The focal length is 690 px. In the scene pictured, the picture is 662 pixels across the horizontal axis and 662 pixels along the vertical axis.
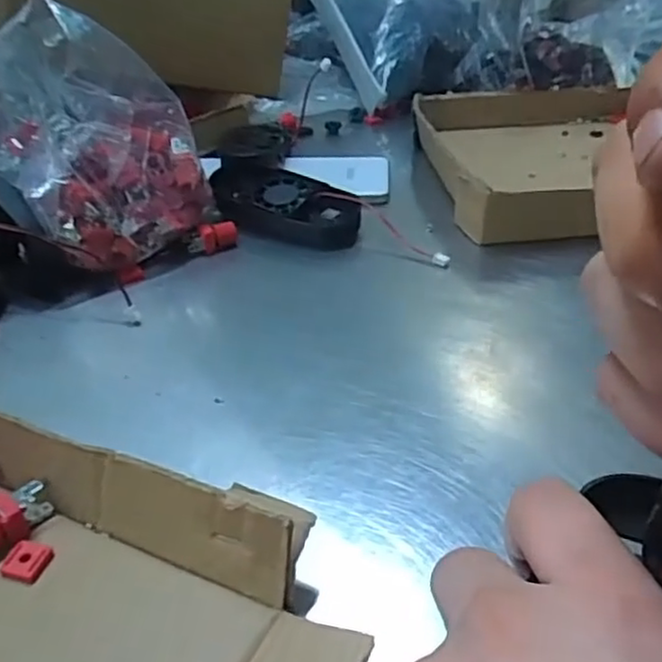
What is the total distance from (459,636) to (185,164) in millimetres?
356

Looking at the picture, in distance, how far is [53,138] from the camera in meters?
0.40

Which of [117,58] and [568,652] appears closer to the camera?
[568,652]

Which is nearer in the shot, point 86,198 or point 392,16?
point 86,198

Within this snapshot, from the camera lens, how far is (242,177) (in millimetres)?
490

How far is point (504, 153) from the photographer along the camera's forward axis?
22.22 inches

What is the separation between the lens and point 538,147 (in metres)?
0.57

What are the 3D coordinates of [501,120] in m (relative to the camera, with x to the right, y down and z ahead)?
(0.153, -0.188, 0.618)

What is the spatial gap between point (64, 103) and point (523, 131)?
38.3 cm

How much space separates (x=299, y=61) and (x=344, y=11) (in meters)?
0.11

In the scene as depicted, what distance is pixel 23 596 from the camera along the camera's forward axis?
22.9 cm

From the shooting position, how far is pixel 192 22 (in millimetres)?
642

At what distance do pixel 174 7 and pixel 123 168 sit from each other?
28.3 centimetres

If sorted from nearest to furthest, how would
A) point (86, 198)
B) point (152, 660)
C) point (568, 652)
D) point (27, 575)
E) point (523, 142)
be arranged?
point (568, 652)
point (152, 660)
point (27, 575)
point (86, 198)
point (523, 142)

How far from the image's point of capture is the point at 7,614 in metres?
0.22

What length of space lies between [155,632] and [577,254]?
31.9 centimetres

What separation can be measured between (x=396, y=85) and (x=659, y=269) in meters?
0.58

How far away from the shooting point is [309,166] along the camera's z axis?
552 mm

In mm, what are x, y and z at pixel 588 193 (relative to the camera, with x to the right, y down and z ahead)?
(155, -82, 413)

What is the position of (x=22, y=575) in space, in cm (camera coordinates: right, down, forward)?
(-10.5, 8.3, 23.4)

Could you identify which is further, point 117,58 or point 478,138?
point 478,138

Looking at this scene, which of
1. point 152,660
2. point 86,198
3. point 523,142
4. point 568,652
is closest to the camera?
point 568,652

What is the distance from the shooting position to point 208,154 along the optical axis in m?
0.58
